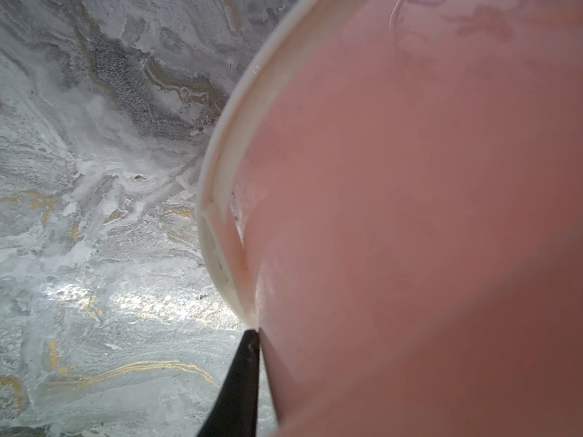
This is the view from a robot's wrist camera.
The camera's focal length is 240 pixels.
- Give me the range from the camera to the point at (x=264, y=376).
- Roughly 20.7cm.
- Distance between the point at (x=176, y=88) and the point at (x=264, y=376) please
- It comes to 23.1cm.
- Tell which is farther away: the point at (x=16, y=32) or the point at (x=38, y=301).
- The point at (x=38, y=301) is further.
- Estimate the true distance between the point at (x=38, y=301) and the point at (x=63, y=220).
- Roughly 5.8cm in a straight line.
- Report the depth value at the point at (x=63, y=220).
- Roughly 16.4cm from the viewpoint.
